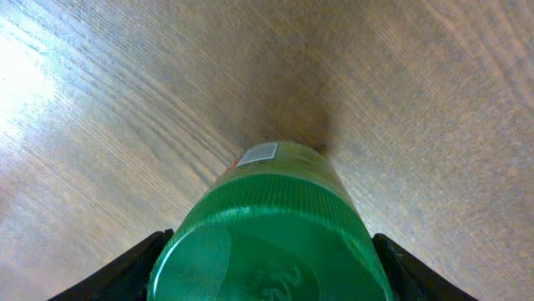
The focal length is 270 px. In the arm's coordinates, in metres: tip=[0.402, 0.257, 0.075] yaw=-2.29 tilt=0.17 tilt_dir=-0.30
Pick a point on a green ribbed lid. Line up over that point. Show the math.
Green ribbed lid: at (269, 242)
Spot straight below the gripper: (264, 249)
Error right in the image: about 0.003 m
Error up in the image: about 0.006 m
Image right, in the arm's axes = (cos(yaw), sin(yaw)) = (cos(-2.29), sin(-2.29)) = (-0.659, -0.752)
Image up, in the arm's axes = (-sin(yaw), cos(yaw)) = (0.752, -0.659)
Move = error right * image right + error up * image up = 0.003 * (-0.659, -0.752) + 0.006 * (0.752, -0.659) = (0.003, -0.006) m
Target = tip + move = (0.402, 0.257) + (0.003, -0.006) = (0.405, 0.251) m
Distance to move = sqrt(0.003^2 + (-0.006)^2) = 0.007 m
Lined up already (within 0.02 m)? 0.007 < 0.02, so yes
